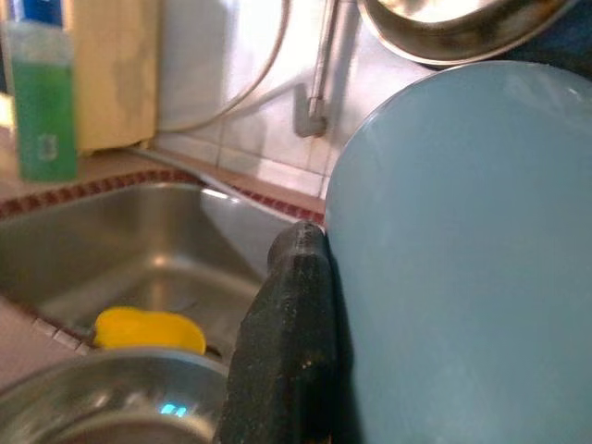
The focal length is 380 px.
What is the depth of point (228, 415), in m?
0.055
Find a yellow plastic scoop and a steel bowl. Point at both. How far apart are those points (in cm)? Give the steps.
Yellow plastic scoop: at (122, 326), depth: about 39.2 cm
Steel bowl: at (438, 32), depth: about 41.2 cm
Offset in the image plane: about 46.5 cm
Depth offset = 41.2 - 39.2 = 2.0 cm
Distance = sqrt(offset in the image plane^2 + depth offset^2) = sqrt(46.5^2 + 2.0^2) = 46.5 cm
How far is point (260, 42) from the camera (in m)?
0.558
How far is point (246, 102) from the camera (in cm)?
59.1
